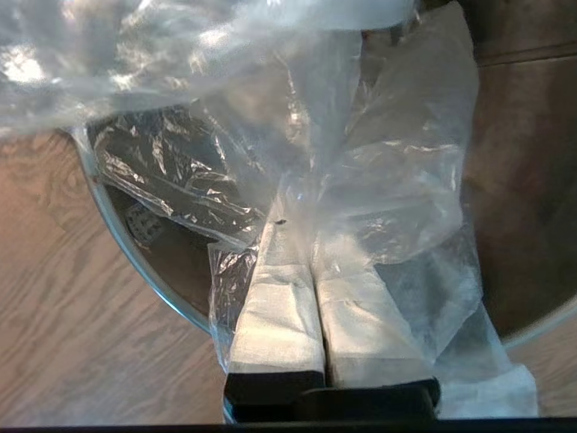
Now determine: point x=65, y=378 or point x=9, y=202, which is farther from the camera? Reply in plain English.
I think point x=65, y=378.
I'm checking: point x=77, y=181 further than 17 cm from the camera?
Yes.
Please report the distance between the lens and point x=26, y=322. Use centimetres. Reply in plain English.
I'd estimate 47.1 cm.
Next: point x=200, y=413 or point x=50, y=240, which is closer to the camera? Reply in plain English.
Point x=50, y=240 is closer.
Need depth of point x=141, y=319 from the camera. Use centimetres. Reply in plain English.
47.4 cm from the camera.
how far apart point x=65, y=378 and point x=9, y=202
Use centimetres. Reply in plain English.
About 24.3 cm, straight-line.
